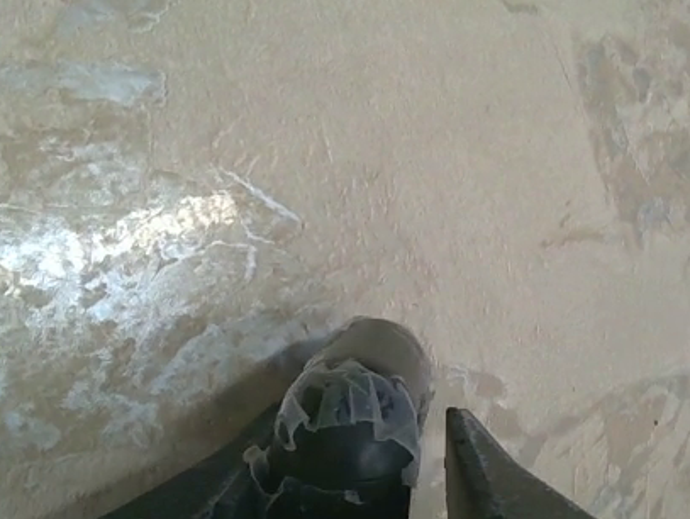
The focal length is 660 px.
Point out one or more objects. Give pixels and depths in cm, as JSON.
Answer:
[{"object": "beige tabletop", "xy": [616, 153], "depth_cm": 24.1}]

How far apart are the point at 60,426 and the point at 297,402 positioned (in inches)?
2.03

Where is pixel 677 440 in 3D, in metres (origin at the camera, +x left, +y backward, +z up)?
(-0.127, -0.237, -0.069)

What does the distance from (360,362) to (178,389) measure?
0.047 m

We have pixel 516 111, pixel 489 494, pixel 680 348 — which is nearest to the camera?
pixel 489 494

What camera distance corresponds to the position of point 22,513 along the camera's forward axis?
0.121 m

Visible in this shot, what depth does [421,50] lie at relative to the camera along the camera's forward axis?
194 millimetres

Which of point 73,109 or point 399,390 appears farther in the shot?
point 73,109

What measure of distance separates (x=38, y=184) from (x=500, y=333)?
0.416 ft

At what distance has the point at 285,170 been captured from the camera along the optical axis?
0.535 feet

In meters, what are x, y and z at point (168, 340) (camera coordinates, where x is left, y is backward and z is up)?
(0.037, -0.141, -0.017)

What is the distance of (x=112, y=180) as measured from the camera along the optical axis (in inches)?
5.54

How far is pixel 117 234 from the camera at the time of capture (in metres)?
0.139

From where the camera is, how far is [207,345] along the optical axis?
0.476 ft

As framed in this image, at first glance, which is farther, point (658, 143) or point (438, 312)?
point (658, 143)

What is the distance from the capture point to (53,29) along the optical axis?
0.140 meters

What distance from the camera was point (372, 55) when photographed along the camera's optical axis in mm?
184

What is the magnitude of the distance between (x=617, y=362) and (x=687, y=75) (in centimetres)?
14.0
